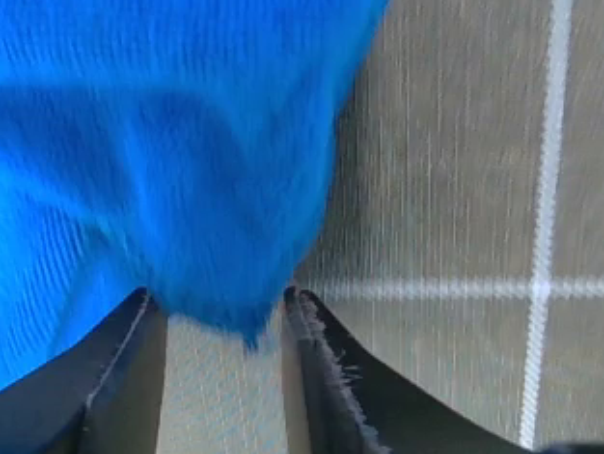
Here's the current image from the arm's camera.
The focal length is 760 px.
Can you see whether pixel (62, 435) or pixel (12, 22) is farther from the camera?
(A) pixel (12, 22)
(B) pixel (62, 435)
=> (A)
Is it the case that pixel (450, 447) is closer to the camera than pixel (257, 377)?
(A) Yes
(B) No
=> (A)
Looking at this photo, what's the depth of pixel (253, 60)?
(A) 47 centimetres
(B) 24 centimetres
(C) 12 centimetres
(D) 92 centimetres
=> (C)
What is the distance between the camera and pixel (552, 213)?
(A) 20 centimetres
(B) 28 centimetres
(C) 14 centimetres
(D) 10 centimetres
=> (C)
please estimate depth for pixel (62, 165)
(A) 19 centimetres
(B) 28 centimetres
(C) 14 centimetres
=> (C)
